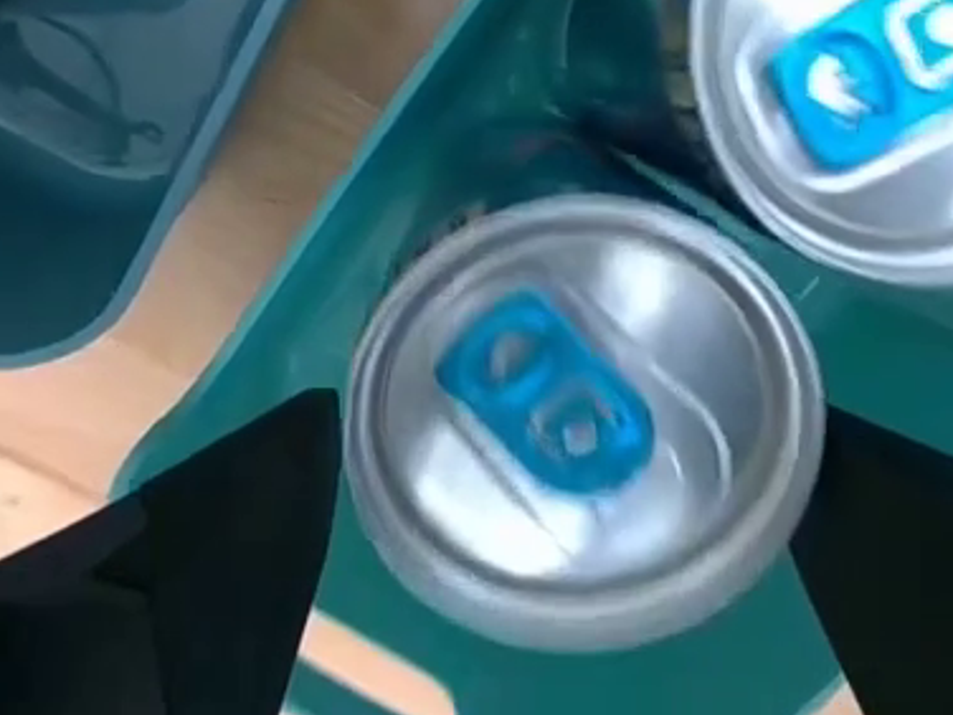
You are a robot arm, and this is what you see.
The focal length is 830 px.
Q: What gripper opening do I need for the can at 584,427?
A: 5.2 cm
